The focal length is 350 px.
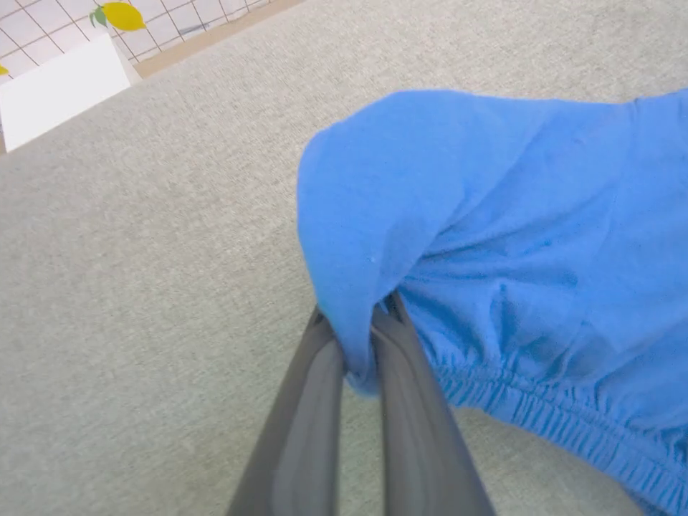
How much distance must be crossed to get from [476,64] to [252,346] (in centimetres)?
22.4

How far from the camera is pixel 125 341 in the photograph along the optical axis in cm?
17.8

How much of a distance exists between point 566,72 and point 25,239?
357mm

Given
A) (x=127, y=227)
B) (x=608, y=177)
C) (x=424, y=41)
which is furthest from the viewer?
(x=424, y=41)

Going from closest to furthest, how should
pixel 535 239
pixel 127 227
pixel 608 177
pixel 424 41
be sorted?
pixel 535 239 < pixel 608 177 < pixel 127 227 < pixel 424 41

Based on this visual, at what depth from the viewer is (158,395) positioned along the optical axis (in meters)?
0.169

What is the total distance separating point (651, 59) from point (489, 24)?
0.109 m

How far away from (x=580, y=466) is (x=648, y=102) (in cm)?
20.7

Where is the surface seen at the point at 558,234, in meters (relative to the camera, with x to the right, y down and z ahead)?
(0.103, -0.011, 0.166)

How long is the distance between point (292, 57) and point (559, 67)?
180 millimetres

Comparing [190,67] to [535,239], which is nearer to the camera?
[535,239]

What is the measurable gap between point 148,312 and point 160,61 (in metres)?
0.704

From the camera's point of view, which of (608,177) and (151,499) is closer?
(151,499)

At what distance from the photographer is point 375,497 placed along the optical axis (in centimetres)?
15.1

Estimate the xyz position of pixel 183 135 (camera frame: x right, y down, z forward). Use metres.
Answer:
(-0.106, -0.081, 0.224)

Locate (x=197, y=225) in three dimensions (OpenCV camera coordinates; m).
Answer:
(-0.084, -0.019, 0.197)

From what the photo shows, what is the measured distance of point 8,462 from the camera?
16.5cm

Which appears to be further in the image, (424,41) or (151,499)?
(424,41)

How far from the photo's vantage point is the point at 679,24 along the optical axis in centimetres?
22.7

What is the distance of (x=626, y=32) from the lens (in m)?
0.227

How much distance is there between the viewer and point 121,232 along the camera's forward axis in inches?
7.89

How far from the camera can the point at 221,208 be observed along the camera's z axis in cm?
20.0

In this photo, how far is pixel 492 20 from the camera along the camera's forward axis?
240mm
